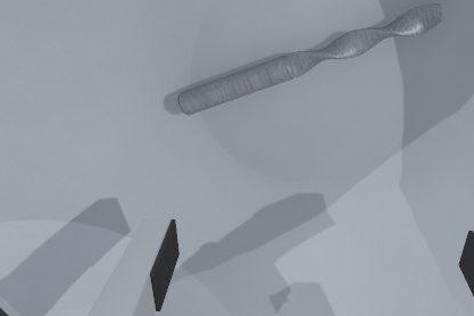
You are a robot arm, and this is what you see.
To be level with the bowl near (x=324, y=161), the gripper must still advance 0.040 metres.
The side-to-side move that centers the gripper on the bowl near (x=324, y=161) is 0.004 metres to the right.
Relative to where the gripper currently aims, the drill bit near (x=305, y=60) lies 0.004 metres to the left and 0.038 metres up.
